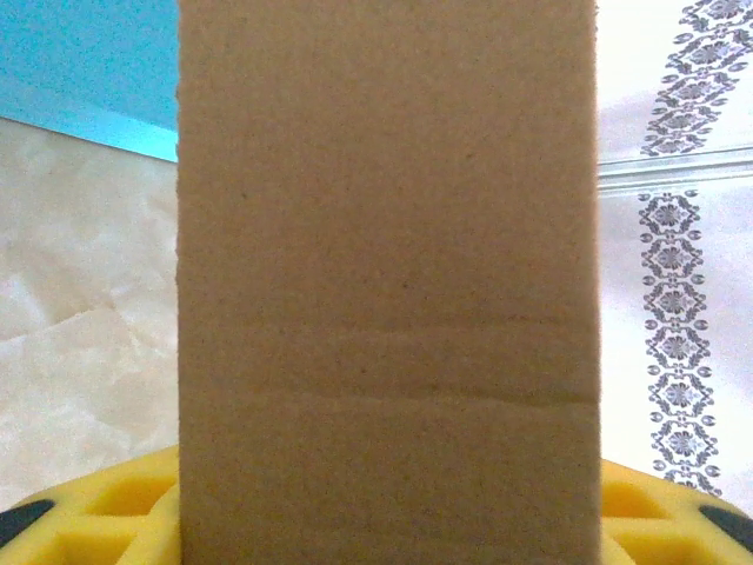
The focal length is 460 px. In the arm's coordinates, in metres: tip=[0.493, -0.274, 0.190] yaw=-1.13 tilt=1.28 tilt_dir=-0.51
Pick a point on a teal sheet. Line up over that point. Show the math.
Teal sheet: at (82, 58)
Spot straight below the gripper: left of the image
Offset right in the image ≈ 0.026 m
Offset up in the image ≈ 0.134 m
Image right, in the arm's axes = (cos(yaw), sin(yaw)) = (cos(-1.13), sin(-1.13)) = (0.427, -0.904)
Image up, in the arm's axes = (-sin(yaw), cos(yaw)) = (0.904, 0.427)
Move = offset right * image right + offset up * image up = 0.026 * (0.427, -0.904) + 0.134 * (0.904, 0.427) = (0.132, 0.034) m
Target = tip + move = (0.493, -0.274) + (0.132, 0.034) = (0.625, -0.240) m
Length of the move = sqrt(0.132^2 + 0.034^2) = 0.136 m
Lined up before moving (within 0.02 m)? 0.136 >= 0.02, so no
